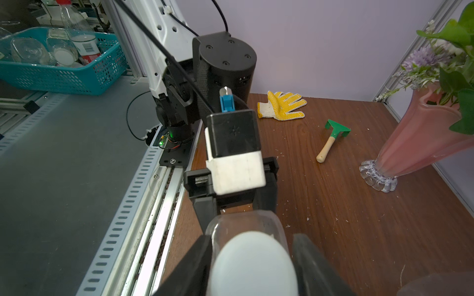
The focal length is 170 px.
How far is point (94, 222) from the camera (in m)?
0.346
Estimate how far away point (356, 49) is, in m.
0.585
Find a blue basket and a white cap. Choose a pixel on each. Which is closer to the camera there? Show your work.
Blue basket: pixel (89, 79), depth ≈ 55.6 cm
White cap: pixel (252, 269), depth ≈ 7.1 cm
Depths: 7.1 < 55.6
Closer to the camera: white cap
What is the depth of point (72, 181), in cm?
39.6
